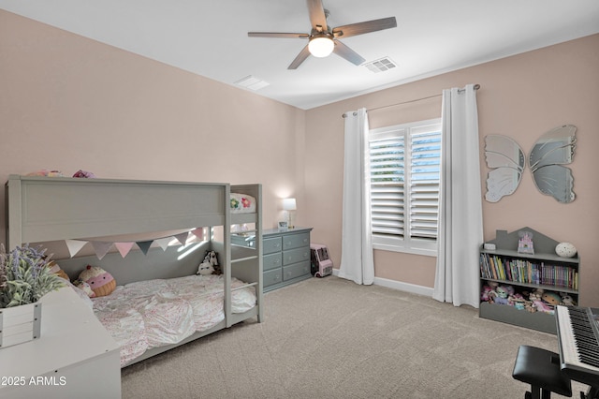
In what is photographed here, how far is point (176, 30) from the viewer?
2.84 metres

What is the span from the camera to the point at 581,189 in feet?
9.70

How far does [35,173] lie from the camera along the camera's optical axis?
2.28 m

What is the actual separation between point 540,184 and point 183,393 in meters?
3.81

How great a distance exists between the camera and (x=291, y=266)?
450cm

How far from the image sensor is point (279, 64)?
3.55 meters

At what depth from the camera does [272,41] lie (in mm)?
3033

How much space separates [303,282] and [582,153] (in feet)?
11.8

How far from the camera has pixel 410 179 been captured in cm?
410

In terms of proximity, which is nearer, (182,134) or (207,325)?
(207,325)

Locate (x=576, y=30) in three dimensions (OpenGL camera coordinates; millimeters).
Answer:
(2622, 1601, -2842)

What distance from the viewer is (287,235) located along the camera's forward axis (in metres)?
4.46

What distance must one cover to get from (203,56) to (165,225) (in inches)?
80.2

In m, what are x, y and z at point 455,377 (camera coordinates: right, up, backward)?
(1.13, -1.29, -2.17)

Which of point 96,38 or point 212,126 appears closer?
point 96,38

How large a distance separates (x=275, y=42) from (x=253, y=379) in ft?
9.96

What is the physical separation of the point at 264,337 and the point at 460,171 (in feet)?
9.39

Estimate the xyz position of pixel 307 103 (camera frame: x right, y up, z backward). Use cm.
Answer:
(14, 163, -510)

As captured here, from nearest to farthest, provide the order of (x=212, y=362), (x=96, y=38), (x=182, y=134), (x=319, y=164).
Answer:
(x=212, y=362)
(x=96, y=38)
(x=182, y=134)
(x=319, y=164)

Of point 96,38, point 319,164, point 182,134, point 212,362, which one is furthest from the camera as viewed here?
point 319,164

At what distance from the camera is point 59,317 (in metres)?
1.16

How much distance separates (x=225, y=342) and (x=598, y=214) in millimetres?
3721

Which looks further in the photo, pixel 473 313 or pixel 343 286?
pixel 343 286
